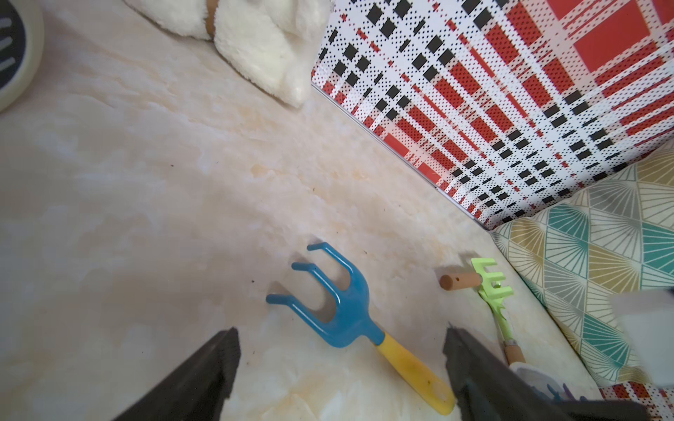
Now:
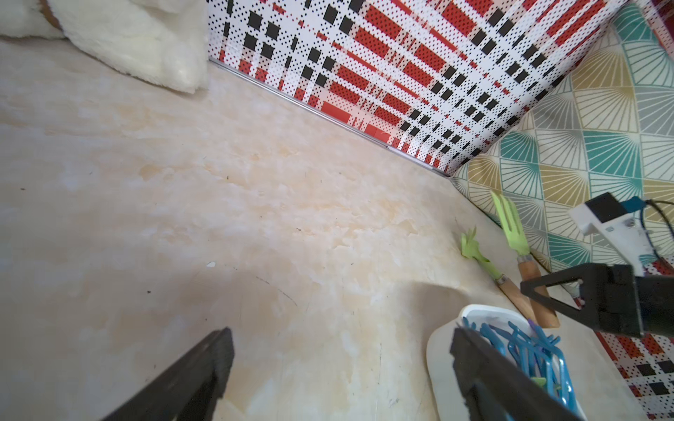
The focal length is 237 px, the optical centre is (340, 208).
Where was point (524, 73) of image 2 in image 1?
[588, 152]
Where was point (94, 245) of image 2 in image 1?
[217, 227]
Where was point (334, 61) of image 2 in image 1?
[409, 101]
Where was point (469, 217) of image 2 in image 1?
[505, 276]
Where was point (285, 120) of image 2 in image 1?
[358, 145]
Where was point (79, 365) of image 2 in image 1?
[202, 334]
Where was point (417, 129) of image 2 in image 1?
[468, 178]
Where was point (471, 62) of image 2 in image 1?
[538, 131]
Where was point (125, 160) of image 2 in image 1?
[241, 156]
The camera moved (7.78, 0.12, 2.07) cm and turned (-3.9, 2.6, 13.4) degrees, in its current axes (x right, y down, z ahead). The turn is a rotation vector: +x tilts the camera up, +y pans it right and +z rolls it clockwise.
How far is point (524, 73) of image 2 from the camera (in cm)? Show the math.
Match in image 1: (588, 152)
Lens distortion: small, but non-square pixels can throw off triangulation
Estimated depth ~ 49.6 cm
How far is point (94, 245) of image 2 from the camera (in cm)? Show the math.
Match in image 1: (217, 227)
Lens distortion: small
Corrected for the turn = (217, 227) rotated by (3.9, -2.6, -13.4) degrees = (210, 241)
Shift in x = 210 - 94 = 116 px
Pixels from centre = 210 - 340 = -130 px
Depth = (focal length * move right - pixels from centre * move ahead) / shift = (237 * 7.78 - (-130) * 2.07) / 116 = (1843.86 - (-269.1)) / 116 = 2112.96 / 116 = 18.2 cm
